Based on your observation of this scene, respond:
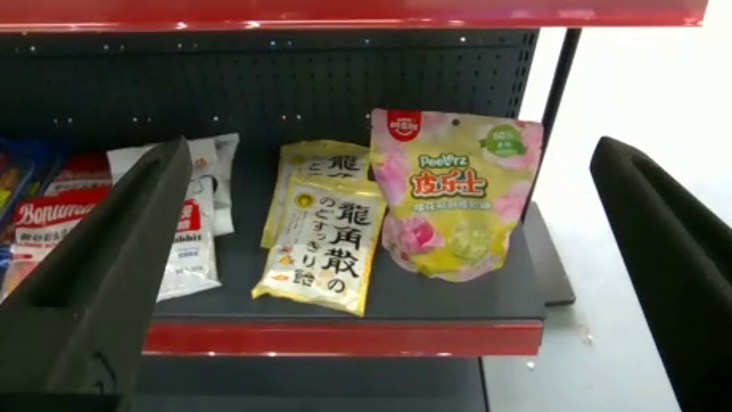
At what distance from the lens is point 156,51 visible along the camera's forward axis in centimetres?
66.4

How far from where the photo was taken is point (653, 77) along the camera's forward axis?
1691 millimetres

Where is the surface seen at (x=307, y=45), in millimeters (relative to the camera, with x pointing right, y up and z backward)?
(-74, 208, -664)

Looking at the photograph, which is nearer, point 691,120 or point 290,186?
point 290,186

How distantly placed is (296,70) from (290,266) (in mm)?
264

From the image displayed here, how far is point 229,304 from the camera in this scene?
23.72 inches

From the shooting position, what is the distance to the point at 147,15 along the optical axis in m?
0.29

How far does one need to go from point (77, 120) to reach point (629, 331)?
110.5 centimetres

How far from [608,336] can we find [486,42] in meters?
0.73

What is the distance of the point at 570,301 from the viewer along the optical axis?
1.16m

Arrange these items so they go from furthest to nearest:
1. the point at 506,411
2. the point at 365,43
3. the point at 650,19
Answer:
the point at 506,411 → the point at 365,43 → the point at 650,19

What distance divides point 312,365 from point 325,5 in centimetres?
80.3

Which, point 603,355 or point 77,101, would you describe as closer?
point 77,101

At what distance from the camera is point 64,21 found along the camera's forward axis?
28.9 cm

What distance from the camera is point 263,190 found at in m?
0.72

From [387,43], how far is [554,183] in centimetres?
87.5

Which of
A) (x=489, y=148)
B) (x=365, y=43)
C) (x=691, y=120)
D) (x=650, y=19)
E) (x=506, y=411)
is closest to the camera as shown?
(x=650, y=19)

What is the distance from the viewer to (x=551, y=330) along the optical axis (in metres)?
1.12

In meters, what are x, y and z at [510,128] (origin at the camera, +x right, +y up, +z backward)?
(0.140, 0.075, -0.506)

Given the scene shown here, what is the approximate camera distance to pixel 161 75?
27.24 inches

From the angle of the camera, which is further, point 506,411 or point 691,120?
point 691,120

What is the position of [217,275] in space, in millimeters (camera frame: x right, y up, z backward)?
(-177, -84, -626)

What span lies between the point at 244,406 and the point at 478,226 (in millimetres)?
594
